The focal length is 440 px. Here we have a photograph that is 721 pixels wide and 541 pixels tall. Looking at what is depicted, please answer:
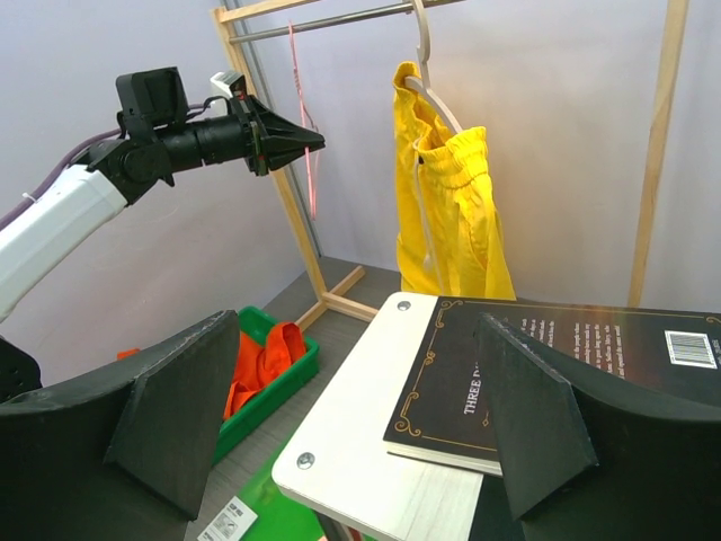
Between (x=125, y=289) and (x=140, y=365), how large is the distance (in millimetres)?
832

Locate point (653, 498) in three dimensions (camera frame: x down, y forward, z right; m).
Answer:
(0.032, 0.060, 0.040)

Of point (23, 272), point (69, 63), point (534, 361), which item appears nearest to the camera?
point (534, 361)

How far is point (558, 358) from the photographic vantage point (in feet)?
0.328

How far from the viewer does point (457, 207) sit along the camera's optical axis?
0.481 metres

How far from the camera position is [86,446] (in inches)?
2.71

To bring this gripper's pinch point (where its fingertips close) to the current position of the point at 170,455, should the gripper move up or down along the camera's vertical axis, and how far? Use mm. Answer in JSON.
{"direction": "down", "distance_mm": 24}

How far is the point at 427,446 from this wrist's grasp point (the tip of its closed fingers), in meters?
0.147

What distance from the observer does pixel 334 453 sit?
0.939 ft

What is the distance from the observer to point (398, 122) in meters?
0.720

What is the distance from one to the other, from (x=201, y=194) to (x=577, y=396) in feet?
3.042

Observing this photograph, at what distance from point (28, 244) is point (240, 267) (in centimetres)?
58.5

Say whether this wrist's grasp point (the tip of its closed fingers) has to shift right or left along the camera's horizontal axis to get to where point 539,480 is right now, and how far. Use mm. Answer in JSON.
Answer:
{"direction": "right", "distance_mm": 41}

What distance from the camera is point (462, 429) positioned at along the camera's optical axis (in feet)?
0.866

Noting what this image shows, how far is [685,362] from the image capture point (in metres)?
0.268

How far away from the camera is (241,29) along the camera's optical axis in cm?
69.4

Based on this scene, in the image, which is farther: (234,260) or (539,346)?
(234,260)

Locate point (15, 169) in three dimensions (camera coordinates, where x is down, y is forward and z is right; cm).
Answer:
(-15.3, 66.4, -52.8)

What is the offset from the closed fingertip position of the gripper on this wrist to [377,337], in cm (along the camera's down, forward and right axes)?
(3.8, 21.7, 1.6)

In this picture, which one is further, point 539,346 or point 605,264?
point 605,264

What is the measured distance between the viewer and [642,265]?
490 millimetres

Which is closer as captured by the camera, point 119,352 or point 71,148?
point 71,148

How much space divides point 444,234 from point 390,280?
0.376 metres

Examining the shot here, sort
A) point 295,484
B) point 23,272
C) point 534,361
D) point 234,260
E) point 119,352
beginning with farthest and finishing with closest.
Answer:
point 234,260 > point 119,352 > point 23,272 > point 295,484 > point 534,361

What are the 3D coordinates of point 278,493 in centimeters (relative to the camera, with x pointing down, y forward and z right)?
(32.8, 64.5, -12.3)

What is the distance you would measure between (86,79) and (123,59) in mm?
75

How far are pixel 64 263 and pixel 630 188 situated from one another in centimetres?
91.4
